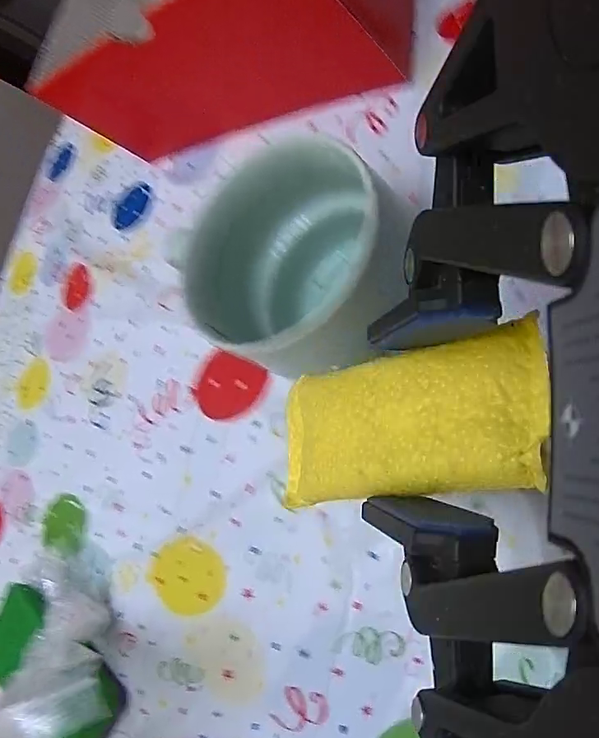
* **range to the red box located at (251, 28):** 27.0 cm.
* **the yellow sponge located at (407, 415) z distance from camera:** 14.0 cm.
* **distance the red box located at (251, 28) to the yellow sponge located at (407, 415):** 22.5 cm.
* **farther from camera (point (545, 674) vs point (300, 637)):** Point (300, 637).
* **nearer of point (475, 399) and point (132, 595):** Point (475, 399).
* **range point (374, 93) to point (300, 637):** 27.5 cm.
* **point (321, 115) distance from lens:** 32.9 cm.
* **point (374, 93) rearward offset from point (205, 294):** 6.9 cm.
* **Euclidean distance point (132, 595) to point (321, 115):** 28.9 cm.
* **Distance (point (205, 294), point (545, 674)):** 19.2 cm.
